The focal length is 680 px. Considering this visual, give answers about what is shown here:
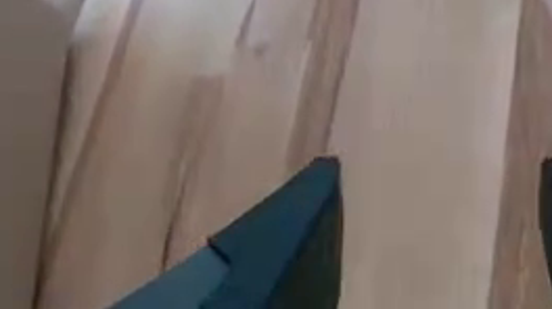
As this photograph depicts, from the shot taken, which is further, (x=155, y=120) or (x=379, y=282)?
(x=155, y=120)

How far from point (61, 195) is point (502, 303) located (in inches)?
9.05

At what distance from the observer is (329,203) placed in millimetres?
89

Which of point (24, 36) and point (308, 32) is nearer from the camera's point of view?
point (308, 32)

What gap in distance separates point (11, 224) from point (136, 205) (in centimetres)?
6.0

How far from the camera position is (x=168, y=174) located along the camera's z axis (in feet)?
1.00

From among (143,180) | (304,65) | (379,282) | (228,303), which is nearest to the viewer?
(228,303)

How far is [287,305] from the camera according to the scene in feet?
0.23

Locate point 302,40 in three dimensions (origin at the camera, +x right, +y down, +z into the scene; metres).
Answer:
(0.011, -0.047, 0.278)

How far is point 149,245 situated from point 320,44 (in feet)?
0.36

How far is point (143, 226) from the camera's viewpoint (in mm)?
304

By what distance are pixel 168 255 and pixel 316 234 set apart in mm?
214

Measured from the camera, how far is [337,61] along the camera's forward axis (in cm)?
26.2

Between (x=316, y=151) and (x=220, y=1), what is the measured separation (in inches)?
4.15

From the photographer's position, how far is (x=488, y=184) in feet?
0.67

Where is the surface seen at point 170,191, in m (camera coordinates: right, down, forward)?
(-0.043, 0.015, 0.300)

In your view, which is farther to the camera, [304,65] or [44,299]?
[44,299]

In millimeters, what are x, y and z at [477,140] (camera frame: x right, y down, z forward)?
(65, -4, 212)

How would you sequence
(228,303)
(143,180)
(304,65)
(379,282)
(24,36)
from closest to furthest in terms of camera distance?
1. (228,303)
2. (379,282)
3. (304,65)
4. (143,180)
5. (24,36)

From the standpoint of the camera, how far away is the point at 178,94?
12.51 inches

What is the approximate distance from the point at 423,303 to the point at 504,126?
0.06m

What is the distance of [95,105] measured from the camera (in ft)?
1.17

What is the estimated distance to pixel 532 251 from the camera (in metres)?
0.19
